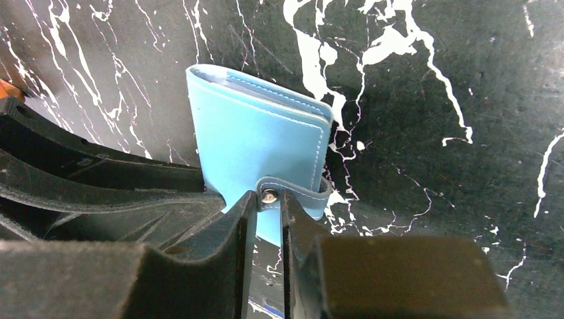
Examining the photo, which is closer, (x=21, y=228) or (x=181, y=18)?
(x=21, y=228)

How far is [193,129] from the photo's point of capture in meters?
0.194

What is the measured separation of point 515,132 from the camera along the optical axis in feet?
0.323

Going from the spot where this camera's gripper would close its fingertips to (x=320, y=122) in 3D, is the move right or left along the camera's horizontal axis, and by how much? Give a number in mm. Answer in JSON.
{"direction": "right", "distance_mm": 24}

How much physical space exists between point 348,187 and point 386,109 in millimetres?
49

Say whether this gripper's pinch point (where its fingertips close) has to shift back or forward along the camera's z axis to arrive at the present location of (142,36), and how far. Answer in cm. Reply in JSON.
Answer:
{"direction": "forward", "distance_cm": 2.0}

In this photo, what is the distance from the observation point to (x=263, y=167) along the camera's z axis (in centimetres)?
14.7

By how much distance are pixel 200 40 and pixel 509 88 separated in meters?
0.135

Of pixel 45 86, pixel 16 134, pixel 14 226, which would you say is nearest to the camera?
pixel 14 226

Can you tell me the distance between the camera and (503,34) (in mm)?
86

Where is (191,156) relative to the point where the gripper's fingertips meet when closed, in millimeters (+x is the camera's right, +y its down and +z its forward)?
(-59, -22, 64)

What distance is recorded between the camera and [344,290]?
3.0cm

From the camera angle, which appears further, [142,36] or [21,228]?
[142,36]

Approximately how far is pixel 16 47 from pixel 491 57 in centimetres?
37.0

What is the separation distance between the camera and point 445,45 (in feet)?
0.312

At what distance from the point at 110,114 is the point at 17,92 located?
0.169 m

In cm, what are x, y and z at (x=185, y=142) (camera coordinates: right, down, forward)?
(-7.0, -1.4, 20.7)

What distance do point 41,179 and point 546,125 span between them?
0.634 ft

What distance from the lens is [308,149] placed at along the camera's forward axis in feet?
0.427

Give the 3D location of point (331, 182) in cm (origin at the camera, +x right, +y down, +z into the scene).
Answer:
(2.6, 1.1, 15.5)

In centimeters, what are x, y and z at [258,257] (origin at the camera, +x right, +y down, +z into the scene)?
(-2.1, 8.1, 24.5)

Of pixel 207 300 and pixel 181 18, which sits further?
pixel 181 18

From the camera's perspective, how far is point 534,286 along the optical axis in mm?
126

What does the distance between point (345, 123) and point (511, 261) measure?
94 millimetres

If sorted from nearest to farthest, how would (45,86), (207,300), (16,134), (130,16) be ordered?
(207,300), (16,134), (130,16), (45,86)

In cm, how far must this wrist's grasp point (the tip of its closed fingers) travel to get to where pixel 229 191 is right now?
3.6

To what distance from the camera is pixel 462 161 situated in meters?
0.113
